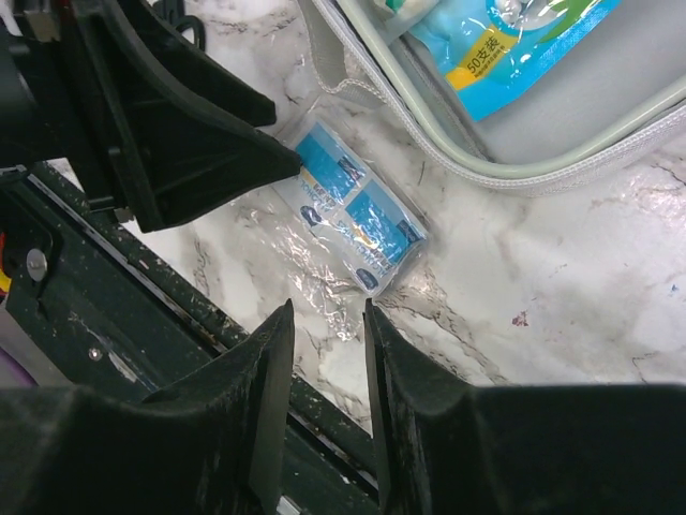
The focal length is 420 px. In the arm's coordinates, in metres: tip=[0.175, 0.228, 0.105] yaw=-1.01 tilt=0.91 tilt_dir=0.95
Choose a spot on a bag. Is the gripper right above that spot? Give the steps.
Bag: pixel (608, 106)
Where the gripper would land: (409, 287)
Offset right in the image ~ 0.092 m
Offset up in the image ~ 0.082 m
Image right, in the arm's axes = (cos(yaw), sin(yaw)) = (cos(-1.01), sin(-1.01)) = (0.532, -0.847)
Image up, in the arm's axes = (-sin(yaw), cos(yaw)) = (0.847, 0.532)
Move = offset right * image right + offset up * image up = 0.092 * (0.532, -0.847) + 0.082 * (0.847, 0.532) = (0.118, -0.034) m
Target = tip + move = (0.175, 0.228) + (0.118, -0.034) = (0.293, 0.194) m
Length of the move = sqrt(0.118**2 + (-0.034)**2) = 0.123 m
Lined up (within 0.02 m)? 0.123 >= 0.02, so no
